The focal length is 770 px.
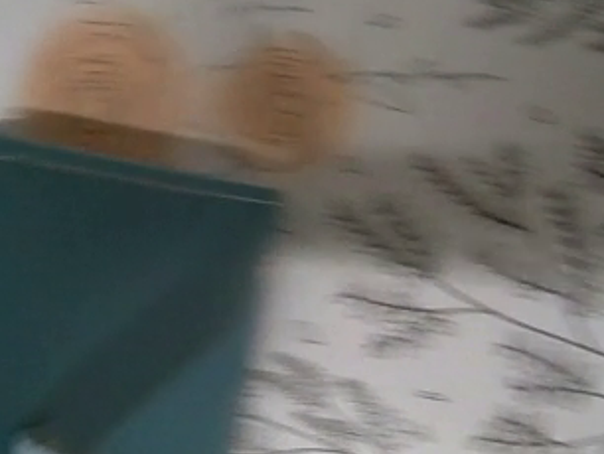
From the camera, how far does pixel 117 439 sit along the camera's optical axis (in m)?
0.163

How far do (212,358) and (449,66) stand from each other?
7.8 centimetres

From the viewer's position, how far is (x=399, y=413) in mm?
164

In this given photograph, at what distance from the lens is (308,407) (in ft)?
0.550

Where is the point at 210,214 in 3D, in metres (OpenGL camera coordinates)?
(-0.020, 0.003, -0.165)

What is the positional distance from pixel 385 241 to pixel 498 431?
0.045 m

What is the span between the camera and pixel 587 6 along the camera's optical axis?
155 millimetres

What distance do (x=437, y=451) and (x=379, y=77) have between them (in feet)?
0.257

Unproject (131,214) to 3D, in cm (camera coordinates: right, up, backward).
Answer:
(-3.7, 0.3, -16.4)

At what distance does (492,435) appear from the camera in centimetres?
16.1

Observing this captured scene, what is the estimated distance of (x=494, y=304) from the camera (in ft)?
0.526

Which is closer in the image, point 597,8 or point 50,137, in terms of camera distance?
point 597,8

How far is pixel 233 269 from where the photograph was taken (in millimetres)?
166

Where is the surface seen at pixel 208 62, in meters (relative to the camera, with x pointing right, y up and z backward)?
(-0.021, 0.036, -0.169)

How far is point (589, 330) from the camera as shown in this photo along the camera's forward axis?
158mm

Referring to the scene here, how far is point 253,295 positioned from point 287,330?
0.011 metres

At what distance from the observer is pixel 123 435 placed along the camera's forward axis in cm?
16.3

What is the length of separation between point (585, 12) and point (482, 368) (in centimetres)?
7.2

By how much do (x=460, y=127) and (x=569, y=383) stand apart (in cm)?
5.5
